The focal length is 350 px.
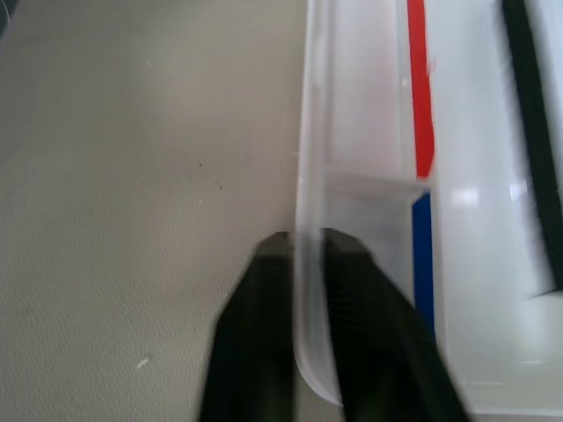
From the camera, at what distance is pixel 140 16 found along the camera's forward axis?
126 mm

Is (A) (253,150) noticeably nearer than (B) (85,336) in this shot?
No

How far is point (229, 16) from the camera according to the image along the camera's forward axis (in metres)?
0.134

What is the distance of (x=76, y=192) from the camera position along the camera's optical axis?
0.347ft

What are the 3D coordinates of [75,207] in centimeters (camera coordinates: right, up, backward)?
(-6.2, 0.1, -10.4)

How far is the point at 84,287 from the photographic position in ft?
0.324

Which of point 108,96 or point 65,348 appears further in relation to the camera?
point 108,96

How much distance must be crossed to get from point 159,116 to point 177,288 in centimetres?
5.8

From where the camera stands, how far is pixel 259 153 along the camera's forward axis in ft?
0.388

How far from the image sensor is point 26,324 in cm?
9.3

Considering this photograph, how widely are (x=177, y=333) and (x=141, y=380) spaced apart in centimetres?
1.5

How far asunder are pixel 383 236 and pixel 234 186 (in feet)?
0.169

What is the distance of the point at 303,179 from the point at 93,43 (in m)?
0.087

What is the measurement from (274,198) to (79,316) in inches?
2.62

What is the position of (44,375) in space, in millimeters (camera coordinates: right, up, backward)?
(-62, -44, -91)

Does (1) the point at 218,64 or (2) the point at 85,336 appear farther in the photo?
(1) the point at 218,64

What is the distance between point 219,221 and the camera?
11.0 cm

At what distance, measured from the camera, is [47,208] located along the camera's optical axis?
103 mm

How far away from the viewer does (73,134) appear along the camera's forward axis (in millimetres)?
110

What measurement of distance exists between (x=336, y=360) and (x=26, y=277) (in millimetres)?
87

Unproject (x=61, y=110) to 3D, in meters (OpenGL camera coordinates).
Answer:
(-0.071, 0.032, -0.111)
